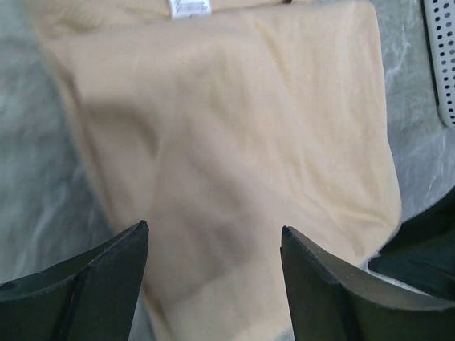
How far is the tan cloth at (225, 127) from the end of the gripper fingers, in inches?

2.6 inches

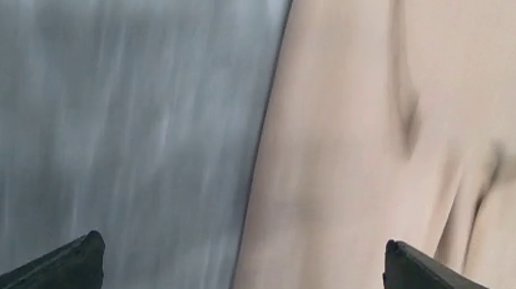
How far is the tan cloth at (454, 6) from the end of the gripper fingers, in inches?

6.9 inches

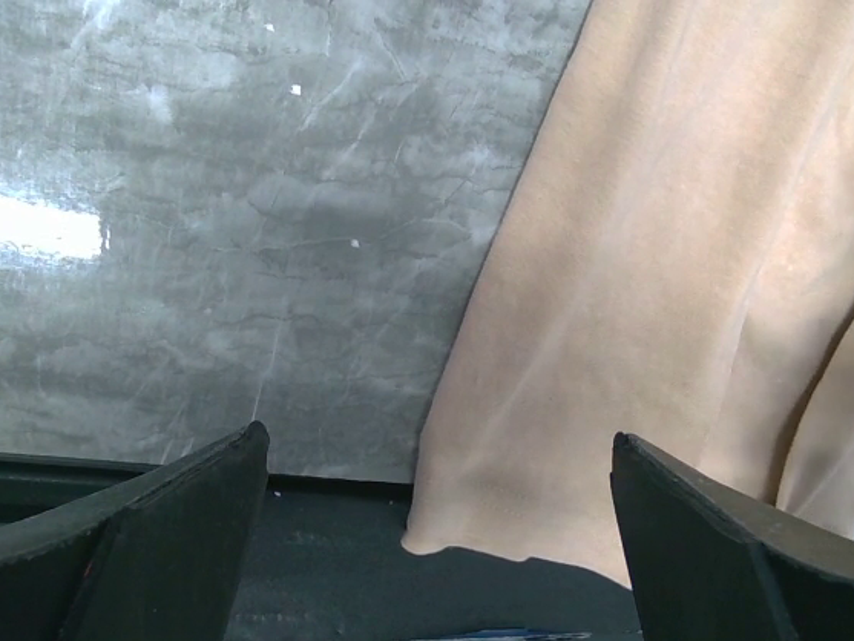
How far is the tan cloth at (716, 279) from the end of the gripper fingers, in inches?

5.7 inches

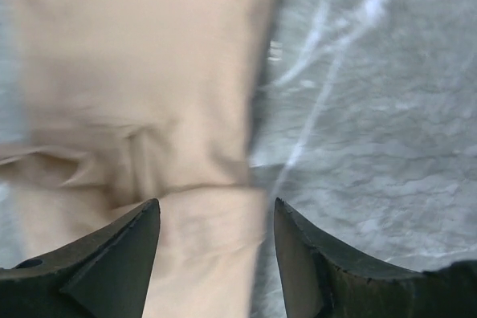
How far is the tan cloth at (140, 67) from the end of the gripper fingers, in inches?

5.1 inches

